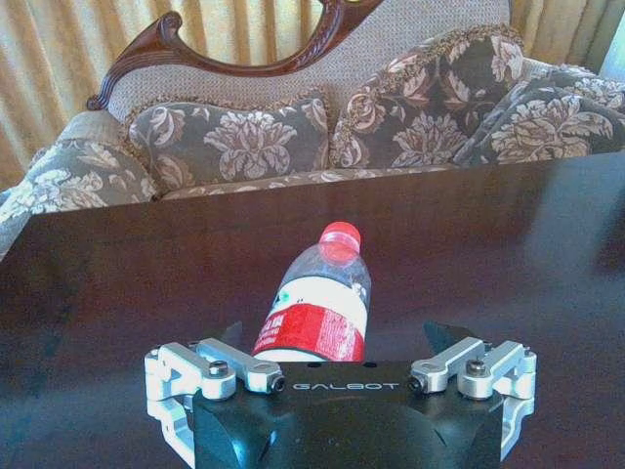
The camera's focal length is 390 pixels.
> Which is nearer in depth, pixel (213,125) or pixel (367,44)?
pixel (213,125)
